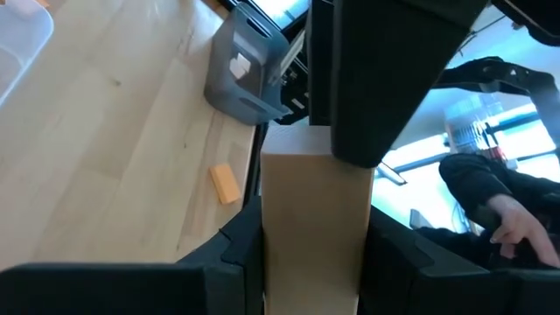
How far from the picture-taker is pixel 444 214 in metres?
3.02

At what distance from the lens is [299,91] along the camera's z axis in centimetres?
79.3

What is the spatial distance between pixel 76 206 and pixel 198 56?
32.5 centimetres

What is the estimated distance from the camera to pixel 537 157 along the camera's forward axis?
249.4cm

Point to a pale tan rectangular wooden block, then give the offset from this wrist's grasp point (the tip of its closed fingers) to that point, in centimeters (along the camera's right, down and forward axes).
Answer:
(312, 222), offset (-0.2, -0.2, -3.0)

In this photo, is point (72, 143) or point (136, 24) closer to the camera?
point (72, 143)

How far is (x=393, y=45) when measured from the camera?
66 mm

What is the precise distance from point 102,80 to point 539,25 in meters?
0.43

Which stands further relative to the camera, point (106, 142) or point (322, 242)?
point (106, 142)

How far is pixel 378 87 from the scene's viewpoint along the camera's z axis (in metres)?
0.07

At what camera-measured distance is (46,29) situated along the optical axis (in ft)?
0.90

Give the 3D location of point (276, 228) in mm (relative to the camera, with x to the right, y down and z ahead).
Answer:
(-2, 19, 80)

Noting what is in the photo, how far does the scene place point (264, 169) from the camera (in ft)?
0.25

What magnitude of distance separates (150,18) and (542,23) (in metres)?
0.50

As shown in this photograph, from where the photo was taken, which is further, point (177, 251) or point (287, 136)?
point (177, 251)

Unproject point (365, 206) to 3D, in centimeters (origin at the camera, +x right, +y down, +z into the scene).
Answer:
(2.3, 1.3, 7.9)

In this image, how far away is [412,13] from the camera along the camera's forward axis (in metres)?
0.06

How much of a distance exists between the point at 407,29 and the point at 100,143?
378 millimetres
